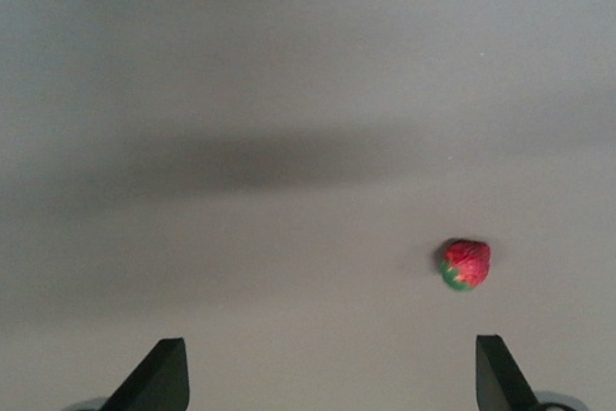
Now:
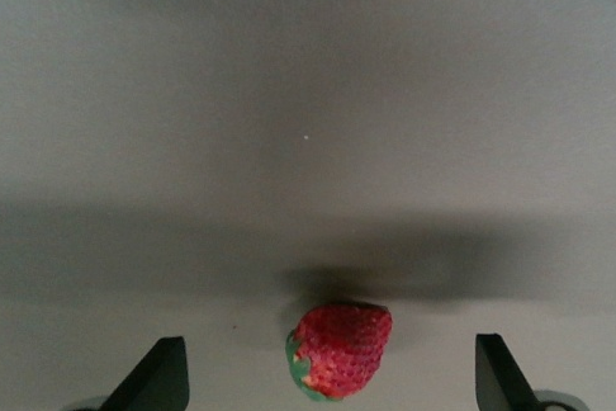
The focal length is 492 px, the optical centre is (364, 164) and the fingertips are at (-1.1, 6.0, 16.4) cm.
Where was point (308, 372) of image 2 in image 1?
[458, 273]
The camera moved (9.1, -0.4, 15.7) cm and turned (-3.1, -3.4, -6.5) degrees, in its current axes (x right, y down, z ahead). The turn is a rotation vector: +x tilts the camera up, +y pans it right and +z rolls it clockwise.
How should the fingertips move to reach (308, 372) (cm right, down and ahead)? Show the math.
Match in image 1: (458, 273)
Lens distortion: small
Corrected for the turn = (458, 273) rotated by (3.1, 3.4, 6.5) degrees = (476, 258)
Parallax in x = 476 − 308 = 168 px
Pixels from centre = 476 − 364 = 112 px
Depth = (focal length × move right − pixels from centre × move ahead) / parallax = (492 × 9.1 − 112 × 15.7) / 168 = (4477.2 − 1758.4) / 168 = 2718.8 / 168 = 16.2 cm
Right of the camera = (x − centre x) × depth / focal length = (308 − 364) × 16.2 / 492 = -1.8 cm
Down from the camera = (y − centre y) × depth / focal length = (372 − 164) × 16.2 / 492 = 6.8 cm
Offset = (right, down, depth) − fingertips = (-1.8, 6.8, 16.2) − (-1.1, 6.0, 16.4) = (-0.7, 0.8, -0.2) cm
Between the fingers? yes
